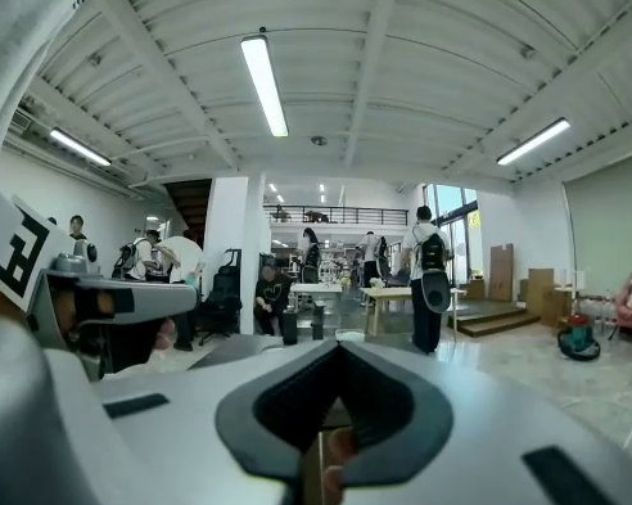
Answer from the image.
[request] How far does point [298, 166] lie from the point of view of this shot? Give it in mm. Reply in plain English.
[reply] The distance from the camera to point [298, 166] is 2758 mm.
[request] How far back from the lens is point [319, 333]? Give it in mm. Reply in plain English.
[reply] The distance between the lens and point [319, 333] is 756 mm.
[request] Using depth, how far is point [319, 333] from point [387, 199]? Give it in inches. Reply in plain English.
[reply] From point [319, 333] to point [387, 199] it is 127.8 in.
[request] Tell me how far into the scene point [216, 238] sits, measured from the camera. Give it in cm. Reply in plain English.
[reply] Seen from the camera, point [216, 238] lies at a depth of 305.0 cm.
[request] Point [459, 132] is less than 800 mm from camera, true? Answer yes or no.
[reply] No.
